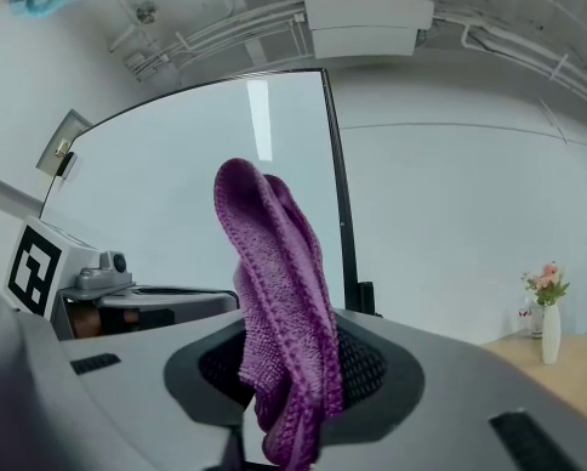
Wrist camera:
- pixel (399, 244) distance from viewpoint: 854 mm
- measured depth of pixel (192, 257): 306 mm
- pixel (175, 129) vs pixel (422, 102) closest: Pixel (175, 129)
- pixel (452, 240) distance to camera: 782 mm
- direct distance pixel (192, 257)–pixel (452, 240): 1125 mm
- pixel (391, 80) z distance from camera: 1133 mm
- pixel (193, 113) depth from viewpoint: 403 mm
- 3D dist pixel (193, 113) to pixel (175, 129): 66 mm
